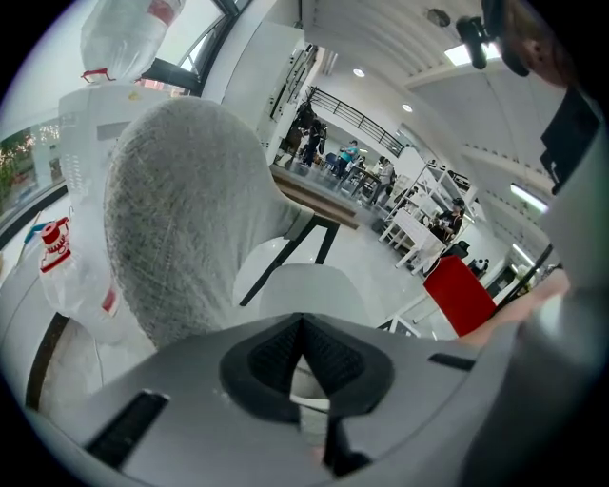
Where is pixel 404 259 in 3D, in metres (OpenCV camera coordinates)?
(1.629, 0.237, 1.988)

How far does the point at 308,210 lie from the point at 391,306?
1.50 m

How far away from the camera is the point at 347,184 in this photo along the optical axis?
153.36 inches

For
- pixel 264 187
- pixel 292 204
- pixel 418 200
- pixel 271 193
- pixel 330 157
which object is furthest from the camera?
pixel 330 157

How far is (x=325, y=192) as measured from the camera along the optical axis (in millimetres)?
2639

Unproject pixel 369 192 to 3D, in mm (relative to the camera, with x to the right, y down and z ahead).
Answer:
(1970, -1504, 3823)

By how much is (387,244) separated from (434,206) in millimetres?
1324

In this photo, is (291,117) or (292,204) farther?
(291,117)

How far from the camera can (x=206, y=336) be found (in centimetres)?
6.1

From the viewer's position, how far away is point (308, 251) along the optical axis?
1421 millimetres

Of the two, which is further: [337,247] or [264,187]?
[337,247]

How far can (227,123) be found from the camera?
11.4 centimetres

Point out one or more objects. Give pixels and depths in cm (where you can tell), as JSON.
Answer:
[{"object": "seat", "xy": [300, 286], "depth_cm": 45.1}, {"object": "backrest", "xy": [182, 229]}]

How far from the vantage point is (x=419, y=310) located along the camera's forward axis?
1461mm

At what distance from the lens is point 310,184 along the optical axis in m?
2.62

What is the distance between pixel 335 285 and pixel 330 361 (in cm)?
45.7

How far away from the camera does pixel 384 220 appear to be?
119.35 inches

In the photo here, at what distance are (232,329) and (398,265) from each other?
2.56 meters
